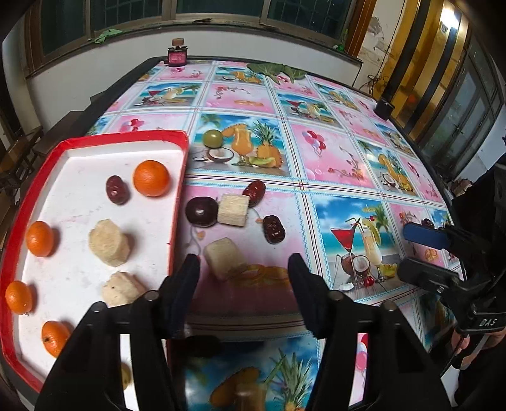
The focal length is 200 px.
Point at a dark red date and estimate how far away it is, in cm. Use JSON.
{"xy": [255, 190], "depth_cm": 18.8}
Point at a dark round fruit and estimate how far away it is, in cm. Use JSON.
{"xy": [201, 210], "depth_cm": 16.4}
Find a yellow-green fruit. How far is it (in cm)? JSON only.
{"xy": [213, 137], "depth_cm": 22.8}
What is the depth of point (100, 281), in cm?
12.5
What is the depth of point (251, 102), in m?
0.329
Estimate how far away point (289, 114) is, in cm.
32.2
